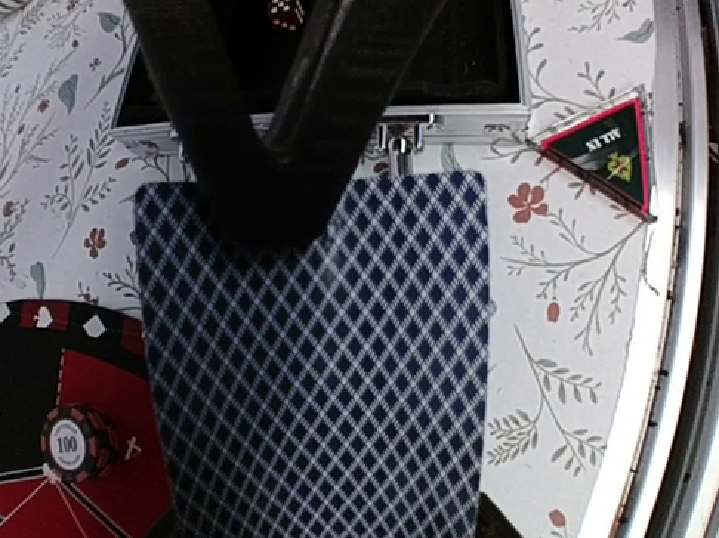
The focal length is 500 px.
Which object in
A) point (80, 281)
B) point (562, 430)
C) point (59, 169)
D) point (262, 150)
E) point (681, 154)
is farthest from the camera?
point (59, 169)

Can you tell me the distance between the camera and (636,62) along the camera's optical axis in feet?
0.707

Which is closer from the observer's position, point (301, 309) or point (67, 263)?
point (301, 309)

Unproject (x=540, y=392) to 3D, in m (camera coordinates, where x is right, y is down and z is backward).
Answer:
(0.075, 0.051, -0.196)

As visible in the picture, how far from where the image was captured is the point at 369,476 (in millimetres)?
76

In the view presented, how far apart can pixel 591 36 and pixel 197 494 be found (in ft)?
0.857

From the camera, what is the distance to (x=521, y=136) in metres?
0.220

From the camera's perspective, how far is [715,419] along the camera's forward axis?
176 millimetres

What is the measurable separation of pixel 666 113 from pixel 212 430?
243mm

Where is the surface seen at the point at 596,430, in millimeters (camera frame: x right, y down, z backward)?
(99, 67, -187)

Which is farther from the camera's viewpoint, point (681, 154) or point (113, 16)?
point (113, 16)

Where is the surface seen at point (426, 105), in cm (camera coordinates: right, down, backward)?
(2.8, -6.7, -19.8)

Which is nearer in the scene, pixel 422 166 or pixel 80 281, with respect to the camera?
pixel 422 166

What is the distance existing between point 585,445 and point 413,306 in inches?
6.13

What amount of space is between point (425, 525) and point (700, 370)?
0.193 meters

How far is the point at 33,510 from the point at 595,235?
0.331 meters

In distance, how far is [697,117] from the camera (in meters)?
0.212

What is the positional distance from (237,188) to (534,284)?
168mm

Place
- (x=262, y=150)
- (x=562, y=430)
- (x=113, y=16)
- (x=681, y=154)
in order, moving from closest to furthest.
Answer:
(x=262, y=150), (x=562, y=430), (x=681, y=154), (x=113, y=16)

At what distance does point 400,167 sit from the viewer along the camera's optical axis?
0.694ft

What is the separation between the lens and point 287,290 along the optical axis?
7.2cm

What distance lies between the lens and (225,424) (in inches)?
2.86

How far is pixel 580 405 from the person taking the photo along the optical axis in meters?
0.191
